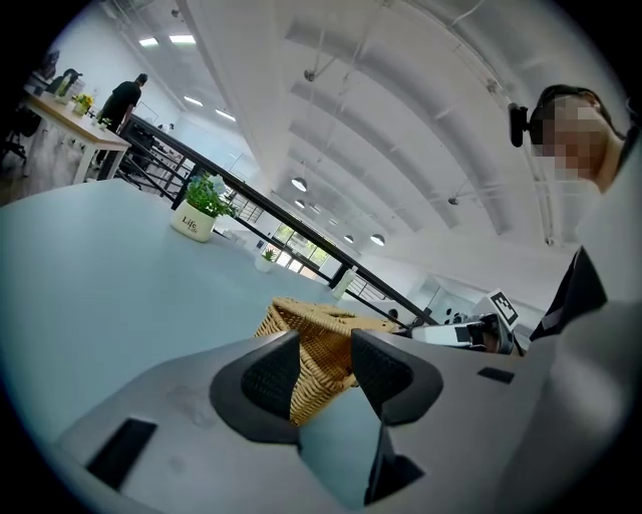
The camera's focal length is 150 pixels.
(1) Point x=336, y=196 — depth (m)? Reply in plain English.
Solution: 6.19 meters from the camera.
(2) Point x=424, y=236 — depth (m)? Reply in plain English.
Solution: 4.67 meters from the camera.
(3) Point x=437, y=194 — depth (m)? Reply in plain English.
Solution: 3.11 meters from the camera.
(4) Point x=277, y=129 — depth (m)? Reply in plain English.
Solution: 3.42 meters from the camera.
